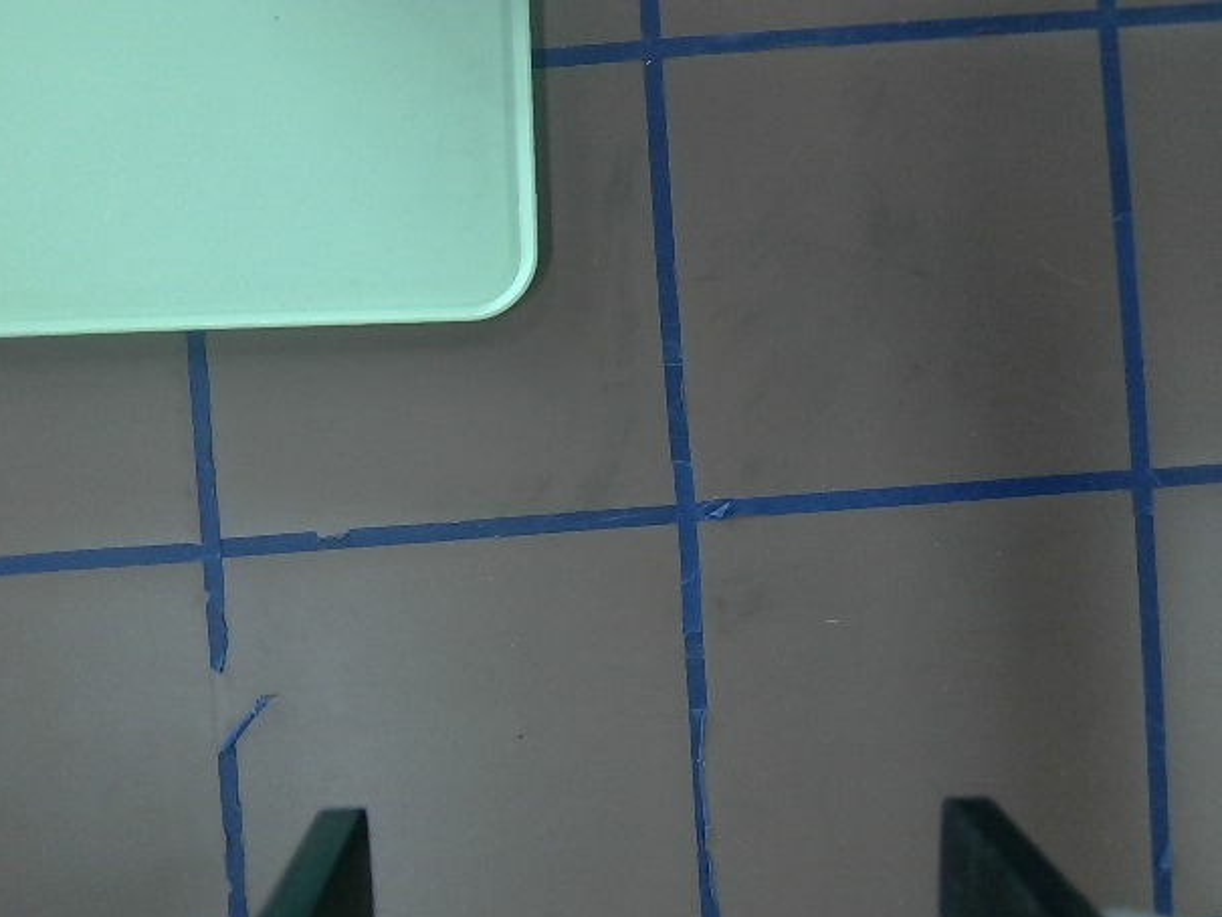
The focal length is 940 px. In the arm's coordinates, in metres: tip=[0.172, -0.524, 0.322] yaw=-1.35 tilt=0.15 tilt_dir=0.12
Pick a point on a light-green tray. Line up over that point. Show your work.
Light-green tray: at (152, 162)
Spot straight below the gripper: (600, 630)
Error right in the image ≈ -0.223 m
Error up in the image ≈ 0.243 m
Image right, in the arm's axes = (cos(yaw), sin(yaw)) = (cos(-1.35), sin(-1.35)) = (0.219, -0.976)
Image up, in the arm's axes = (-sin(yaw), cos(yaw)) = (0.976, 0.219)
Move = error right * image right + error up * image up = -0.223 * (0.219, -0.976) + 0.243 * (0.976, 0.219) = (0.188, 0.271) m
Goal = tip + move = (0.172, -0.524) + (0.188, 0.271) = (0.360, -0.253) m
Distance to move = sqrt(0.188^2 + 0.271^2) = 0.330 m
Already lined up (within 0.02 m)? 0.330 >= 0.02, so no
